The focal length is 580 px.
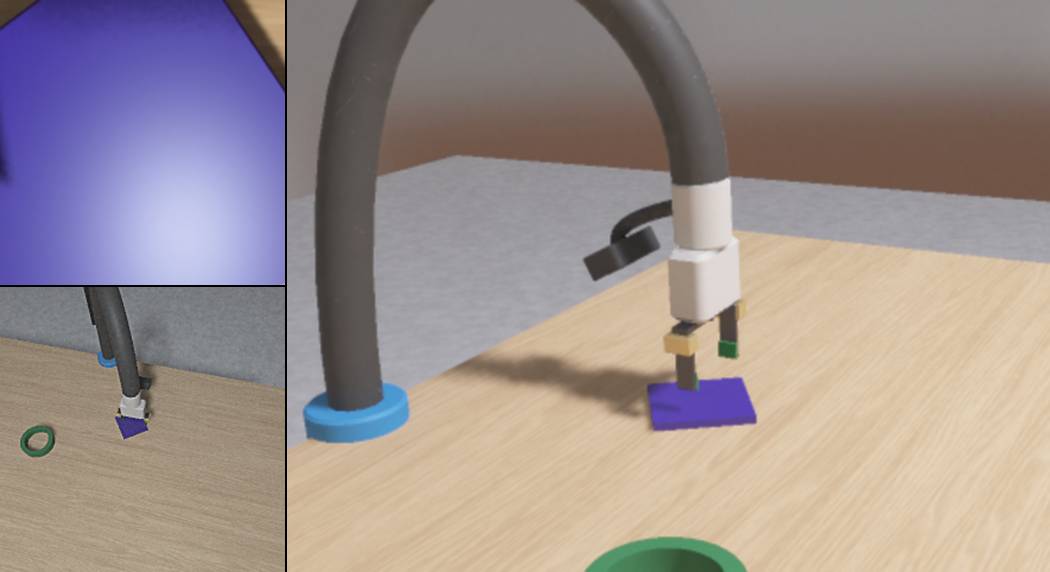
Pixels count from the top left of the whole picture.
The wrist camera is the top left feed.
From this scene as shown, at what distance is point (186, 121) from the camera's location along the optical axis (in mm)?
122

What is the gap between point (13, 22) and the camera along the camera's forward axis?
0.373ft

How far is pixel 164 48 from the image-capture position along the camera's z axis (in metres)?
0.11

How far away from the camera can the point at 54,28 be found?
0.11 meters

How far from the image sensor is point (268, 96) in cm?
11.8

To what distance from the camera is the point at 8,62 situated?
0.12 m

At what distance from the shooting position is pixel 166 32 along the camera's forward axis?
0.370 ft
